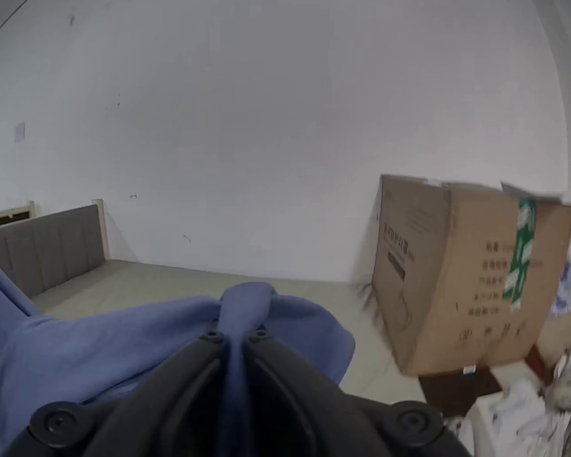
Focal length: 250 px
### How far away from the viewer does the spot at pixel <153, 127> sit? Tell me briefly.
Somewhere near 43.4 inches.

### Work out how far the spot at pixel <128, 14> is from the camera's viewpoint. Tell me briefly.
Depth: 36.6 inches.

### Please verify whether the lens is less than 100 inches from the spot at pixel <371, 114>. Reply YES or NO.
YES

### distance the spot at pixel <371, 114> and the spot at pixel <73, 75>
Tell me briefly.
Close to 72.2 inches.

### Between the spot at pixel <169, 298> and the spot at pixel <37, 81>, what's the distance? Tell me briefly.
About 78.9 inches, straight-line.

